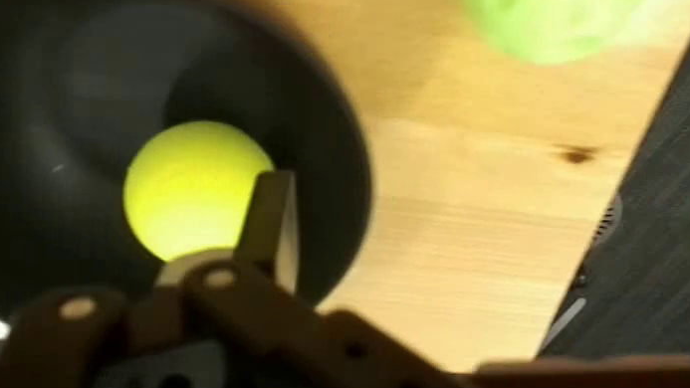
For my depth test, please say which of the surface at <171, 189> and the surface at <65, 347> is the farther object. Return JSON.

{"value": "surface at <171, 189>"}

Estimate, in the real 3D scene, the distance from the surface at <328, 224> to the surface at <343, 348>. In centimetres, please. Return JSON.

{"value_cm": 21.2}

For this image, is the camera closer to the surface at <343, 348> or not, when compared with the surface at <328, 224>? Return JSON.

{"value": true}

